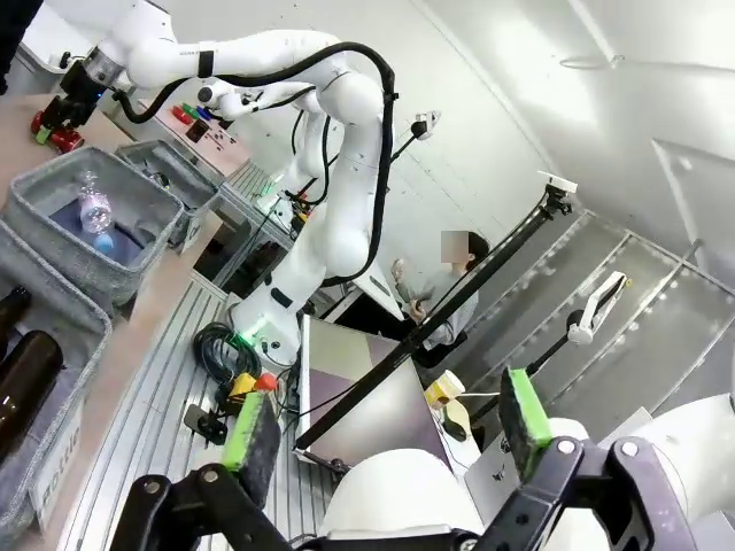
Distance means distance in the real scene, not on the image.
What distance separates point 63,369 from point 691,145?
257.0 cm

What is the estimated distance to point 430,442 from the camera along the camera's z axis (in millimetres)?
949

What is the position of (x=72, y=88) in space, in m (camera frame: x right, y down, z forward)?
(-0.558, -0.365, 0.586)

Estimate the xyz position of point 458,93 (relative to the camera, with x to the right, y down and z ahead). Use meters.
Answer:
(0.812, -1.673, 3.392)

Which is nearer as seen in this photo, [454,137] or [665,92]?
[665,92]

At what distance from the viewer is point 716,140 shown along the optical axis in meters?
1.45

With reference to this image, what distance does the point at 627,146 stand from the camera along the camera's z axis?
2.25 m

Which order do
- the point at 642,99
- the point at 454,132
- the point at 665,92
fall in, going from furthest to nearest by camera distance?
the point at 454,132 > the point at 642,99 > the point at 665,92

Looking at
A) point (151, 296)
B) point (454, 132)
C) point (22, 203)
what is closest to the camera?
point (22, 203)

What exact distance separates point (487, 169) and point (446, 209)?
1.826ft

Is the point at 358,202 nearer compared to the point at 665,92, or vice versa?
the point at 358,202

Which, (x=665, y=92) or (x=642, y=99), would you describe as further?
(x=642, y=99)

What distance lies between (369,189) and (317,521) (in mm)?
678

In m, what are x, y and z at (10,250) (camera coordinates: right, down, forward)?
(-0.389, -0.034, 0.334)

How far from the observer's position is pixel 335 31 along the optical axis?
3.05 metres

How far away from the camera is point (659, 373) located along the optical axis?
82.55 inches

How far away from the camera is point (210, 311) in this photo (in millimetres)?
985

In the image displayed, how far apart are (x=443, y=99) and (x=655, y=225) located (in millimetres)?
2069

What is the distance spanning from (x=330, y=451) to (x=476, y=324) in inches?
123.77

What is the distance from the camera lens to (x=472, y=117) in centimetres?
349.5

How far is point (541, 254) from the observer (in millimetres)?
3609

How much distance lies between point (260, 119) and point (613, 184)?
2.97m

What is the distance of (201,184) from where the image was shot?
3.203ft
